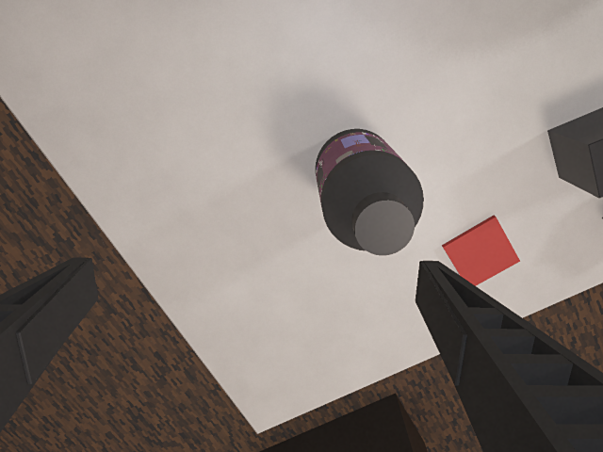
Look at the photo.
Question: Verify: the bottle at 367,192 has smaller depth from the camera than the point at 600,348.
Answer: Yes

Question: Find the distance between the bottle at 367,192 and the tile at 481,251.
Answer: 16.7 cm

Question: What is the direct line distance between the point at 585,306 and the point at 251,37?
Answer: 150.5 cm

Question: Need depth of the point at 226,437 from the camera.
Answer: 161.1 cm

Question: Taking depth into account, what's the distance between the point at 301,302 and the point at 600,348?
Answer: 151.6 cm

Question: Between the point at 226,437 and the point at 466,215, what's the distance?
Answer: 150.3 cm

Question: what is distance of the tile at 481,251 to the camera
Answer: 36.7 cm

